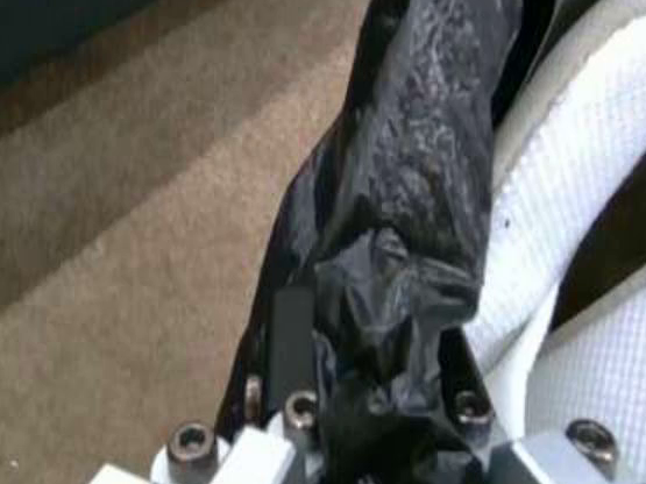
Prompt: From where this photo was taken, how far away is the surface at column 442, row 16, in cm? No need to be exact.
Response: It's roughly 13 cm from the lens.

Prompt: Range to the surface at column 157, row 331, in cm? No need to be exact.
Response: About 48 cm from the camera.

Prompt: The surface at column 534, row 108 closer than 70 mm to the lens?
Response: nope

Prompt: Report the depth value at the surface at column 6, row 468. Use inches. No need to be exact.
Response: The surface at column 6, row 468 sits about 16 in away.

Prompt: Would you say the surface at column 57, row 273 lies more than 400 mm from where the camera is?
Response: yep

